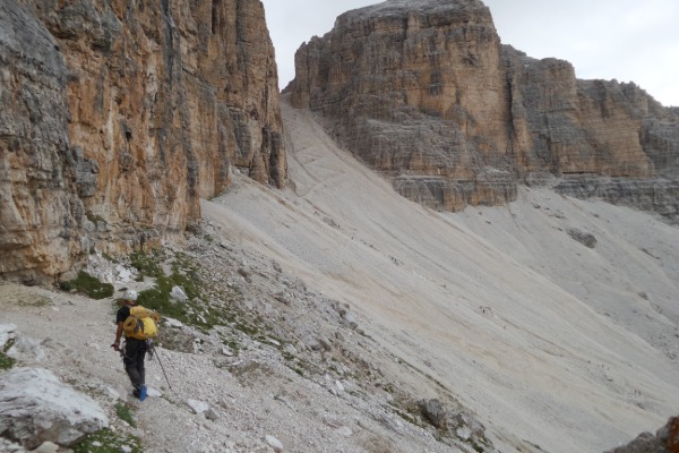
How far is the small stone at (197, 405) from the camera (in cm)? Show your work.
Opposite edges: (186, 402), (208, 409)
True size ~ 37.9 cm
Size in pixels = sqrt((208 - 186)**2 + (409 - 402)**2) = 23 px
Focal length ~ 520 px
Depth = focal length * true size / size in pixels = 520 * 37.9 / 23 = 856.9 cm
